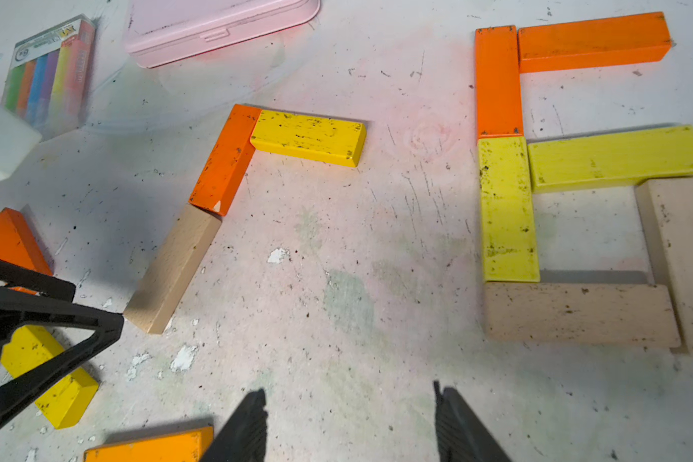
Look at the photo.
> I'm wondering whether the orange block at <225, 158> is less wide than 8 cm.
Yes
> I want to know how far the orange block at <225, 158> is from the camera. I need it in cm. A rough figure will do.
28 cm
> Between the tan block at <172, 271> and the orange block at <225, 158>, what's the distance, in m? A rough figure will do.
0.09 m
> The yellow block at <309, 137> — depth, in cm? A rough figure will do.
26 cm
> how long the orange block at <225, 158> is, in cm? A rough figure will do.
9 cm
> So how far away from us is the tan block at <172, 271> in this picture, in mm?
253 mm
